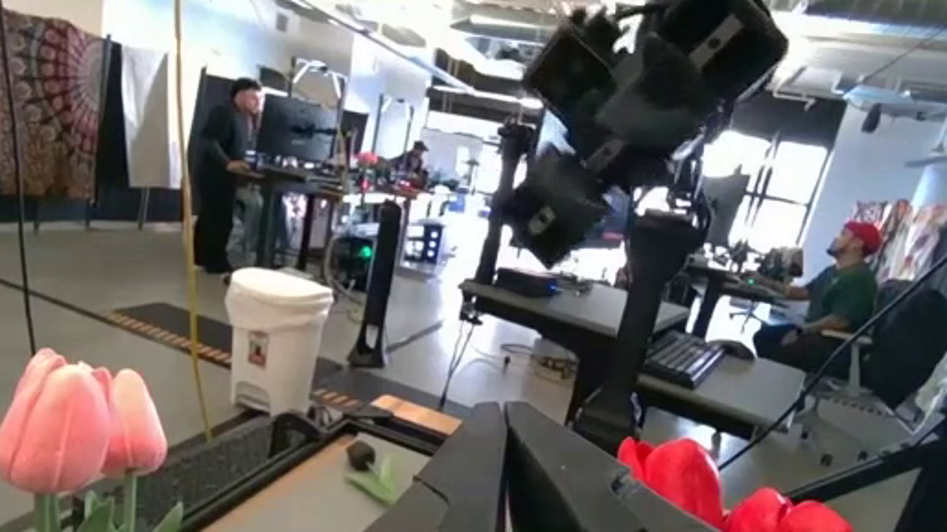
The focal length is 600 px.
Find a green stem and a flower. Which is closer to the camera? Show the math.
Green stem: pixel (129, 475), depth ≈ 25.9 cm
Flower: pixel (56, 426), depth ≈ 20.2 cm
Comparison: 20.2 < 25.9
Closer: flower
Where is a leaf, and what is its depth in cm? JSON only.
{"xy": [166, 527], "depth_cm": 24.2}
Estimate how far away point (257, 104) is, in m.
4.220
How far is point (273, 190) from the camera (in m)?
4.340
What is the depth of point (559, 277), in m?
1.674
